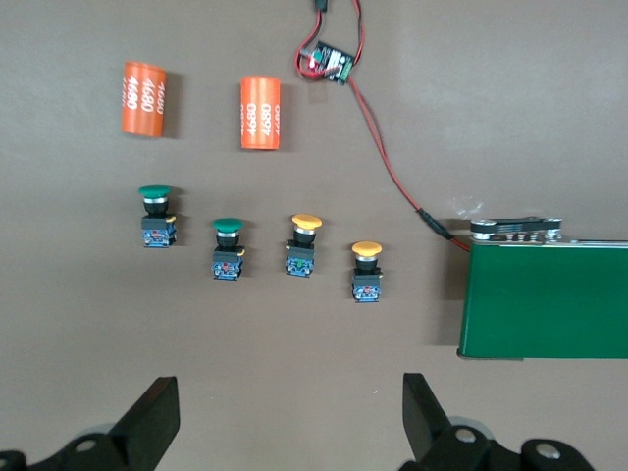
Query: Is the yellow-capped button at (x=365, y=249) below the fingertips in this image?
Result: no
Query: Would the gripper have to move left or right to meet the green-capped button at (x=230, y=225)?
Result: left
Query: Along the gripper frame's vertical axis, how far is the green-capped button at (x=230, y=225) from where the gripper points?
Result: 52 mm up
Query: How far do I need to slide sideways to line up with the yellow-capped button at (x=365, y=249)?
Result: 72 mm to the right
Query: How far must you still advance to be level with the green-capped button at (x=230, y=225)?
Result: 328 mm
